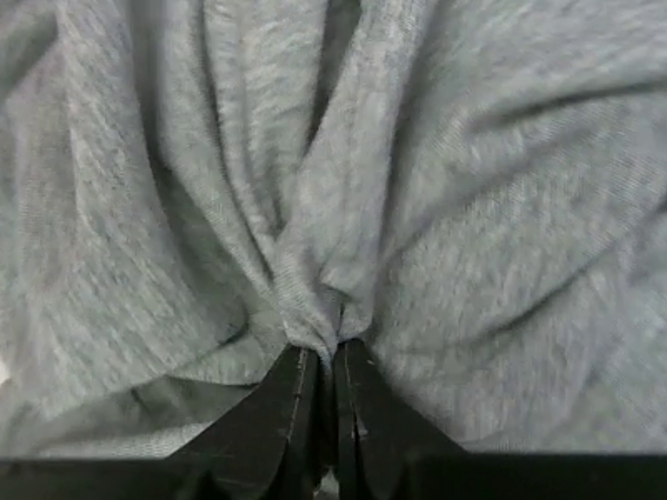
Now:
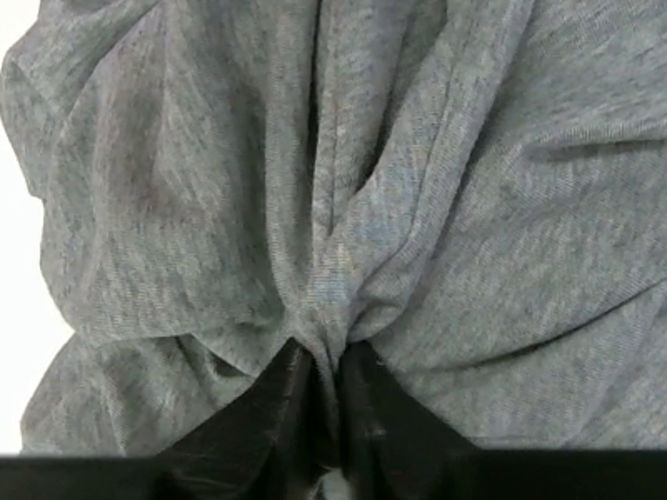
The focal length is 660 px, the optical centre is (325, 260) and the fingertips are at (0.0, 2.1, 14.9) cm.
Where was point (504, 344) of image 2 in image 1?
[470, 313]
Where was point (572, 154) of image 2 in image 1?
[516, 117]
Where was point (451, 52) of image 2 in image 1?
[362, 34]
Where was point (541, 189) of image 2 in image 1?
[490, 160]
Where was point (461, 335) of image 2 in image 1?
[426, 308]
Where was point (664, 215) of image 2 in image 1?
[618, 166]
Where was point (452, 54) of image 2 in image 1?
[364, 35]
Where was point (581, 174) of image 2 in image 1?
[530, 135]
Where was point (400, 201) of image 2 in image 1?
[328, 196]
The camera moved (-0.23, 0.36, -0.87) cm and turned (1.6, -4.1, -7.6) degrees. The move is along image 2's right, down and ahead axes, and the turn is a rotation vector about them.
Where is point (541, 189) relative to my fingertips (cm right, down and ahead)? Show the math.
Same point in image 1: (490, 160)
Lens distortion: small
Corrected for the turn = (490, 160) rotated by (-1.6, 4.1, 7.6) degrees = (551, 203)
Shift in y = 203 - 189 = 14 px
Pixels from centre = 203 - 260 = -57 px
Depth = (focal length · move down - pixels from centre · move ahead) / shift = (660 · 0.36 - (-57) · (-0.87)) / 14 = (237.6 - 49.59) / 14 = 188.01 / 14 = 13.4 cm
Right of the camera = (x - centre x) · depth / focal length = (541 - 325) · 13.4 / 660 = 4.4 cm
Down from the camera = (y - centre y) · depth / focal length = (189 - 260) · 13.4 / 660 = -1.4 cm
From the fingertips = (right, down, depth) - fingertips = (4.4, -1.4, 13.4) - (0.0, 2.1, 14.9) = (4.4, -3.5, -1.5) cm
Between the fingers? no
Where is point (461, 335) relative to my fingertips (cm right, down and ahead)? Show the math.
Same point in image 1: (426, 308)
Lens distortion: small
Corrected for the turn = (426, 308) rotated by (-1.6, 4.1, 7.6) degrees = (467, 344)
Shift in y = 344 - 335 = 9 px, too small to triangulate
Estimated depth ≈ 13.9 cm
Right of the camera = (x - centre x) · depth / focal length = (461 - 325) · 13.9 / 660 = 2.9 cm
Down from the camera = (y - centre y) · depth / focal length = (335 - 260) · 13.9 / 660 = 1.6 cm
From the fingertips = (right, down, depth) - fingertips = (2.9, 1.6, 13.9) - (0.0, 2.1, 14.9) = (2.9, -0.5, -1.0) cm
Between the fingers? maybe
